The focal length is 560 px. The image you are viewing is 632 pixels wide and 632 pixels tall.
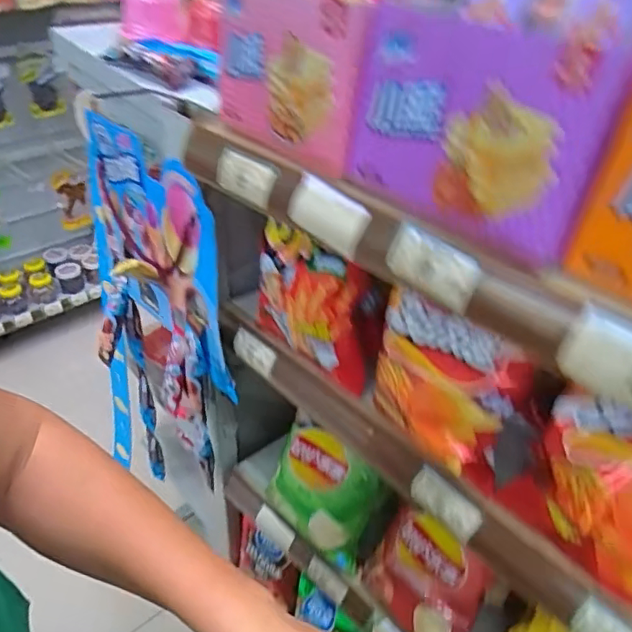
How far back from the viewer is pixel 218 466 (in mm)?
777

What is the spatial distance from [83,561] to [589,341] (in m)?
0.340

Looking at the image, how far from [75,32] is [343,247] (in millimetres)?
449

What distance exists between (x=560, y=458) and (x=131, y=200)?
0.525 metres

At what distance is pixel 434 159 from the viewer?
34.9 centimetres

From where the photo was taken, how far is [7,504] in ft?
1.119

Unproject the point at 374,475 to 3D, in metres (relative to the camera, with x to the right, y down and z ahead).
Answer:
(0.066, 0.182, 0.619)

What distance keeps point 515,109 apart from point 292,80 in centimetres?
17.6

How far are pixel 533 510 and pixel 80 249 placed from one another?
163.0 centimetres

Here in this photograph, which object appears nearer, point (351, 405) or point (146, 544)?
point (146, 544)

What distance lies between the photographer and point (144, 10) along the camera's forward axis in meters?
0.639

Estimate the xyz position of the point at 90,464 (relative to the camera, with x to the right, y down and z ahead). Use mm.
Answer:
(-151, 99, 361)

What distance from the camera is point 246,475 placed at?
77.1cm

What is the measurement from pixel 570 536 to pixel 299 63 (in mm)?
376

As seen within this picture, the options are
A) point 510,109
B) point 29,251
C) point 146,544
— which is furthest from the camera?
point 29,251

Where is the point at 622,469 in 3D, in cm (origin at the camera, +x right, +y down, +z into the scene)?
(19.2, 9.7, 34.9)

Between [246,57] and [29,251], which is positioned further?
[29,251]

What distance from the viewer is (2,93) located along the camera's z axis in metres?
1.450

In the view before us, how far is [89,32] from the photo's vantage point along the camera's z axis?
634mm

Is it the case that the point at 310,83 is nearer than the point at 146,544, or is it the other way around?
the point at 146,544

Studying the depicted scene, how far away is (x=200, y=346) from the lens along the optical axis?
2.061 ft

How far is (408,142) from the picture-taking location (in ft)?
1.197

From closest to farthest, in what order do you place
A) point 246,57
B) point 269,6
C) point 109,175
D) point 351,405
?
point 269,6 → point 246,57 → point 351,405 → point 109,175
